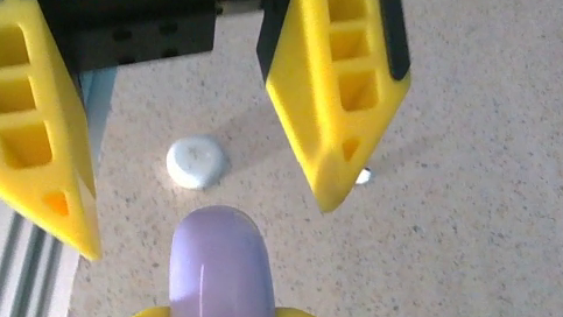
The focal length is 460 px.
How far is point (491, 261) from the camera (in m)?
0.376
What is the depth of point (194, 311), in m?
0.080
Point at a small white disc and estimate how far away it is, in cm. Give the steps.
Location: (197, 162)
Opposite edges: (167, 162), (225, 162)
Span in pixels = 225 − 167 = 58 px
True span ≈ 5.1 cm
Depth = focal length × true span ÷ span in pixels = 460 × 5.1 ÷ 58 = 40.4 cm
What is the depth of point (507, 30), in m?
0.500
